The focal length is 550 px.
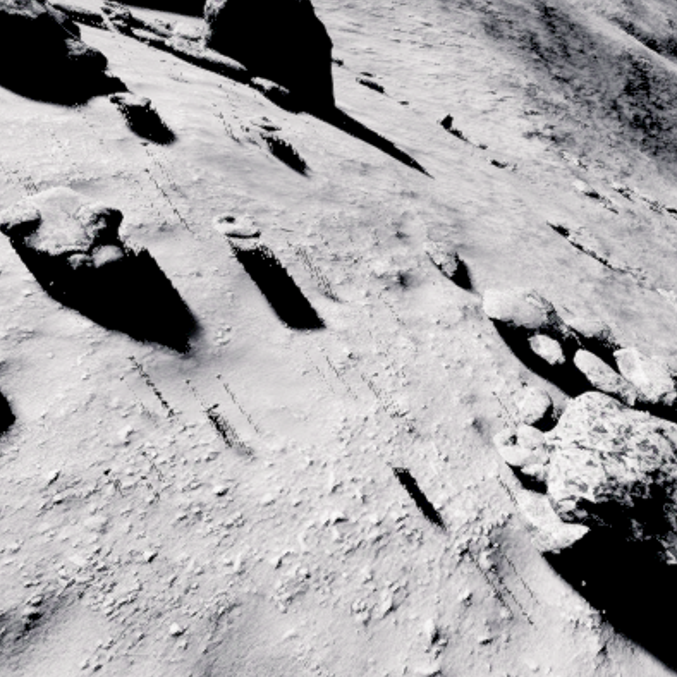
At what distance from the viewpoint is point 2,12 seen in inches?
319

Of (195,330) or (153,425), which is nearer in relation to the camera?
(153,425)

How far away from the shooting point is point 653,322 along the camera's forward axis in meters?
11.3

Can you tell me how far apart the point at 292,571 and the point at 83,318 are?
2.97 m

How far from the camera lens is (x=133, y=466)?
14.3 ft

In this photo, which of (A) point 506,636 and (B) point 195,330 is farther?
(B) point 195,330

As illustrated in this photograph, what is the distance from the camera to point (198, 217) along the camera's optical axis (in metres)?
6.98

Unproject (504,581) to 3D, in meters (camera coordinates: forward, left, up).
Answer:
(4.28, -1.34, -1.94)

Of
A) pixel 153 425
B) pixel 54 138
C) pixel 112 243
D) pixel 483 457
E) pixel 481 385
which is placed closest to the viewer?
pixel 153 425

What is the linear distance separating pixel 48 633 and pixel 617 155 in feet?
151

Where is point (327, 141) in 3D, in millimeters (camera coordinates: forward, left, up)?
(11337, 164, 4035)

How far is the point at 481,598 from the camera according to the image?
13.7ft

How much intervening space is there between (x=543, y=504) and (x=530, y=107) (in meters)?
38.1

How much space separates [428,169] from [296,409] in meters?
10.3

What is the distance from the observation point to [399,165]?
12508mm

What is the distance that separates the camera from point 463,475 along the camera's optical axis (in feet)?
16.1

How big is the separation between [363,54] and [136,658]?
32513mm

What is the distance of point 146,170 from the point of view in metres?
6.73

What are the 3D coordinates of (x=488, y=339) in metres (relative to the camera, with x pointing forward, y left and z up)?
(6.97, -1.99, -0.01)

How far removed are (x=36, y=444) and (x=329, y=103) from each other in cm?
1249

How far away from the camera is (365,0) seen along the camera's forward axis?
40.3 m

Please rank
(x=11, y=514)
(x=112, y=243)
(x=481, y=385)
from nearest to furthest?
(x=11, y=514)
(x=112, y=243)
(x=481, y=385)

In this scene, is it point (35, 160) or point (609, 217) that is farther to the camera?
point (609, 217)
